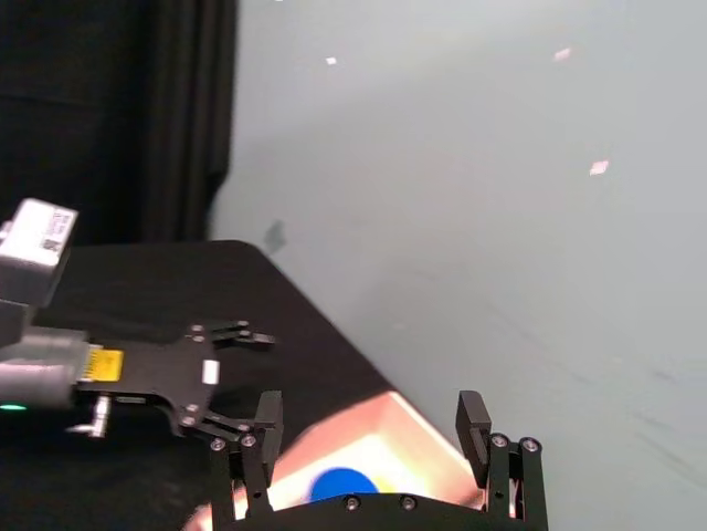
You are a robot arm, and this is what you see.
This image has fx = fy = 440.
Measured from the camera, the closer of pixel 261,464 and pixel 418,429 is pixel 261,464.
Looking through the camera, pixel 293,181 is about 77.6 cm away.
The direct distance between pixel 293,181 and pixel 331,271 works out to 18.4 cm.
A string stretched from pixel 510,193 to pixel 261,464 would measure 41.5 cm.
The additional distance from the camera to pixel 510,193, beyond pixel 688,434, is 10.1 cm.
The scene depth at pixel 331,271 is 71.7 cm.
Measured point to point, pixel 418,429 and pixel 688,434 are 23.0 cm apart.
